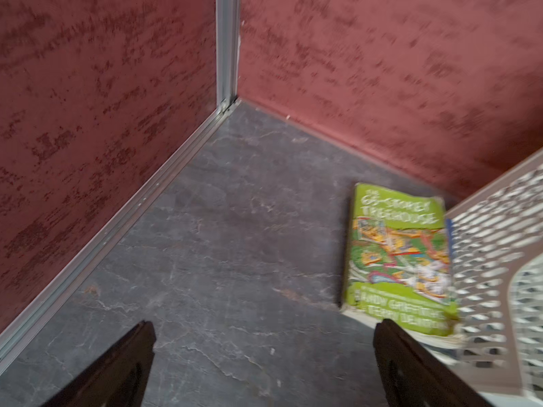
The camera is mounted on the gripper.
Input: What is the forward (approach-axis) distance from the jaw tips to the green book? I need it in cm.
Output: Approx. 16.5 centimetres.
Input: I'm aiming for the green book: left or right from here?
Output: Right.
